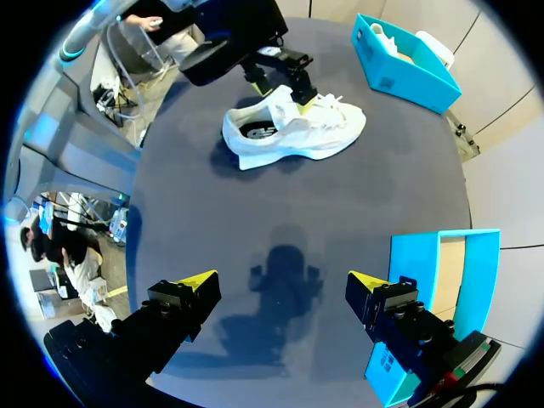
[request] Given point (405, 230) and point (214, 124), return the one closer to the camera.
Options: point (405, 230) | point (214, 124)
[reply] point (405, 230)
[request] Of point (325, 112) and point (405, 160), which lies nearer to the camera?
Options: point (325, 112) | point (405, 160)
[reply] point (325, 112)
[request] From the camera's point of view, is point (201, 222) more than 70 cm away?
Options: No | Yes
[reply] No
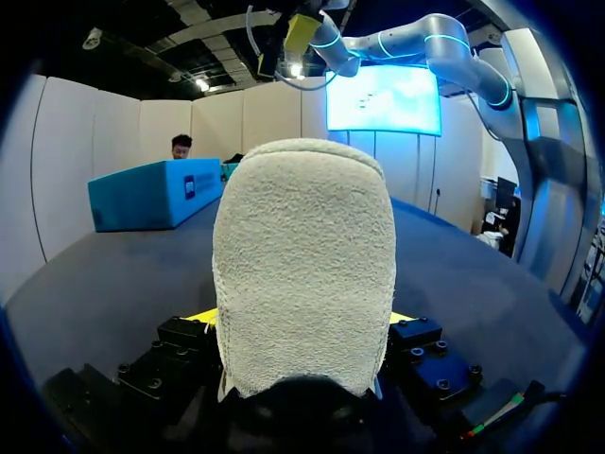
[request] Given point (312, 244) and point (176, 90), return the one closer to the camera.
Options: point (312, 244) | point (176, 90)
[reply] point (312, 244)
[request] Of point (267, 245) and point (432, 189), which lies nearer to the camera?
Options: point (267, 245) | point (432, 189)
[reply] point (267, 245)
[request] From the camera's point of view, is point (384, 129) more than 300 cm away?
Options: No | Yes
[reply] No
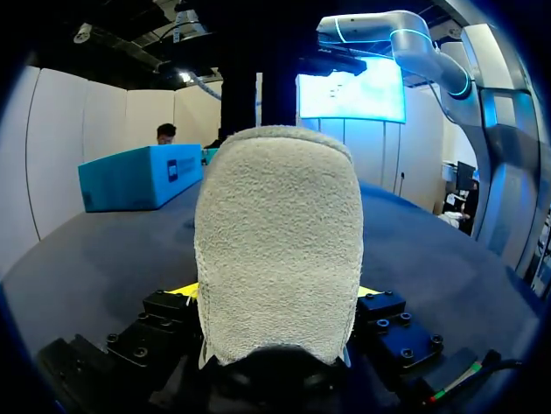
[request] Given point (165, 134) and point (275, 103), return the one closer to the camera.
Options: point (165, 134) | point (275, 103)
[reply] point (275, 103)
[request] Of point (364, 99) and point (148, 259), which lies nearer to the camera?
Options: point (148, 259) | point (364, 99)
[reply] point (148, 259)
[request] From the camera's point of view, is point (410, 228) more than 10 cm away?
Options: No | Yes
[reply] Yes
